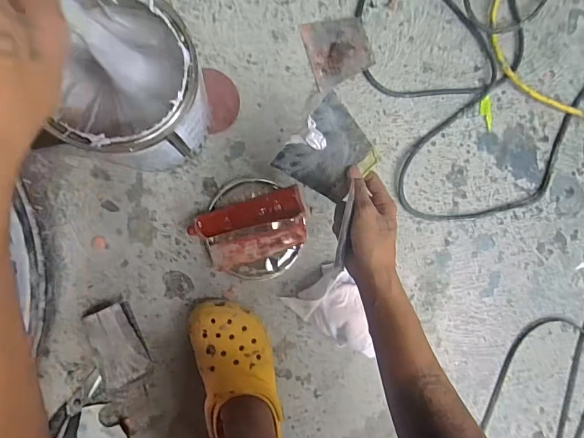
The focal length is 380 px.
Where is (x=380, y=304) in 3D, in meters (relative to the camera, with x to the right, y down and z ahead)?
(0.096, 0.093, 0.414)

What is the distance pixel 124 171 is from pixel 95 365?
28.2 cm

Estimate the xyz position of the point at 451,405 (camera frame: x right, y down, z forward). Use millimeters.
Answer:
(158, 185, 376)

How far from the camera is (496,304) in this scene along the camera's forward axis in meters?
0.649

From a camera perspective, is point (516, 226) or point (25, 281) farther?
point (516, 226)

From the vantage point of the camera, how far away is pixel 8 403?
17.9cm

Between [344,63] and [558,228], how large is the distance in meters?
0.464

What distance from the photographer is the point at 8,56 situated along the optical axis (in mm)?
166

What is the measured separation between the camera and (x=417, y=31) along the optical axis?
60.9 centimetres

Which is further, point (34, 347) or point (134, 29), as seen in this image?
point (34, 347)

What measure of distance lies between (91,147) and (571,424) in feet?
2.886

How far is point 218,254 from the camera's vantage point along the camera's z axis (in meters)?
0.570

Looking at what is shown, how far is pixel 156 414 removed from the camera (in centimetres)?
58.6

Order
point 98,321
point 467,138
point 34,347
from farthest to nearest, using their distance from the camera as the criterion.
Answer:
point 467,138, point 98,321, point 34,347

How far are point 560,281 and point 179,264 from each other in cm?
64.3

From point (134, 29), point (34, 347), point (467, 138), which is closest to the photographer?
point (134, 29)

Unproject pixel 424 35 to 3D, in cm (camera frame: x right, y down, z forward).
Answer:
(21.3, -29.4, 61.1)

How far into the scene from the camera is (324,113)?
45.6 cm

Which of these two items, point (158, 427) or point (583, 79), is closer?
point (158, 427)

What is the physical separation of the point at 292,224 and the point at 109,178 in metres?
0.274

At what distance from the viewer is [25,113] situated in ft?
0.576

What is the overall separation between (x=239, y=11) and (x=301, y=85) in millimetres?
141

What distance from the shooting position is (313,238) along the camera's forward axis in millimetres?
604
